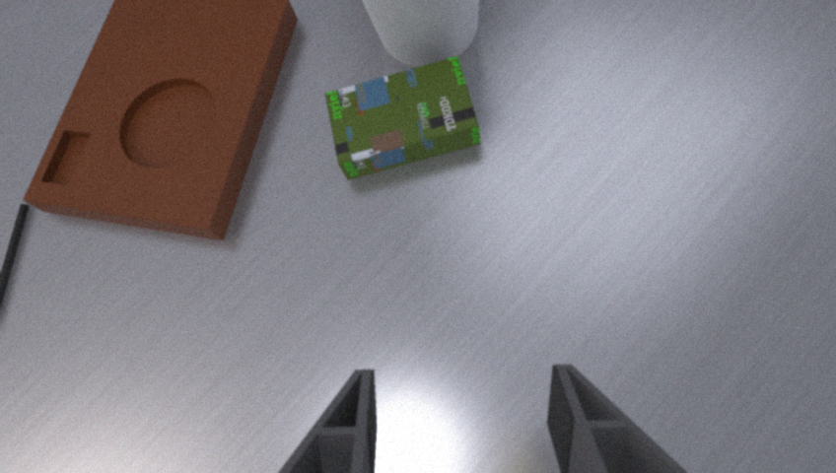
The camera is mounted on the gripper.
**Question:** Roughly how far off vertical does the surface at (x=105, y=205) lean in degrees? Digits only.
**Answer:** 90

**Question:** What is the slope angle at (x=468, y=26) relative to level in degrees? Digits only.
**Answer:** 84

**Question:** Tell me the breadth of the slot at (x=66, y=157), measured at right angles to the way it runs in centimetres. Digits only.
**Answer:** 1.5

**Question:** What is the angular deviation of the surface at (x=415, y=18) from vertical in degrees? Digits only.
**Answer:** 4

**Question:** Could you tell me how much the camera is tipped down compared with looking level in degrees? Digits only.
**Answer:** 67

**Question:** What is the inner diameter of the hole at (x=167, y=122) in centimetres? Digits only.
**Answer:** 4.7

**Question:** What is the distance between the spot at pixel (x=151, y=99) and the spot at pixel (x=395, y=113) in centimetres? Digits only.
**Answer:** 12.2

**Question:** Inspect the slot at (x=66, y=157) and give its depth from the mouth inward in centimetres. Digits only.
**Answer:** 0.6

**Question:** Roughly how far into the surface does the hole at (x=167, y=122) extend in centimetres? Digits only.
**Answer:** 0.6

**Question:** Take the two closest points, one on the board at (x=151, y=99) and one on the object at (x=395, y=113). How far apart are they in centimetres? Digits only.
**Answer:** 3.3

